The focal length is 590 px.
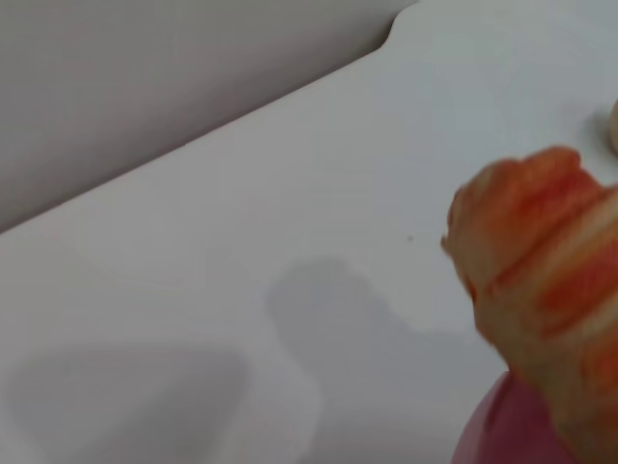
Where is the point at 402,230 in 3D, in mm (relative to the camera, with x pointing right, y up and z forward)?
(59, 2, 350)

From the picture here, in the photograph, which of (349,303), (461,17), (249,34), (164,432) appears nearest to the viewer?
(164,432)

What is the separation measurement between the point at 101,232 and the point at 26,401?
3.73 inches

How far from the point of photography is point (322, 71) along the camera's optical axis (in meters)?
0.456

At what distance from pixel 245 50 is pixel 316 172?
0.304 ft

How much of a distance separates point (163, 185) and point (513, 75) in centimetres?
27.5

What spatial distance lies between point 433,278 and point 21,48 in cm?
23.9

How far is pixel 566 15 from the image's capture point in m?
0.501

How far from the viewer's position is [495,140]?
0.404 meters

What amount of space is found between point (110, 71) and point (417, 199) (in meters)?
0.192

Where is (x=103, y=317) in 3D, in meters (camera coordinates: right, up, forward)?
(-0.098, -0.041, 0.293)

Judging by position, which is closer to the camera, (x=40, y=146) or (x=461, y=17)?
(x=40, y=146)

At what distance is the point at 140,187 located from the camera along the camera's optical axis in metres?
0.342

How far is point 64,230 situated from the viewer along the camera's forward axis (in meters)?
0.318

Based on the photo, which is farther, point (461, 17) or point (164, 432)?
point (461, 17)

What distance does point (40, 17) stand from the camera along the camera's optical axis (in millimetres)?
269

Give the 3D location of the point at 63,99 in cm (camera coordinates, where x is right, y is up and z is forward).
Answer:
(-12.5, 7.1, 31.1)

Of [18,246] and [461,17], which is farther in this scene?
[461,17]

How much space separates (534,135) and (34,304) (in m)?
0.333

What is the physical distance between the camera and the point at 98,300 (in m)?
0.298

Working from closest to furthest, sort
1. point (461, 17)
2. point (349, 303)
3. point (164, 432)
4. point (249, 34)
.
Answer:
1. point (164, 432)
2. point (349, 303)
3. point (249, 34)
4. point (461, 17)

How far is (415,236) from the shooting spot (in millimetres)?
349

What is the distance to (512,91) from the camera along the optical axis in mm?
435
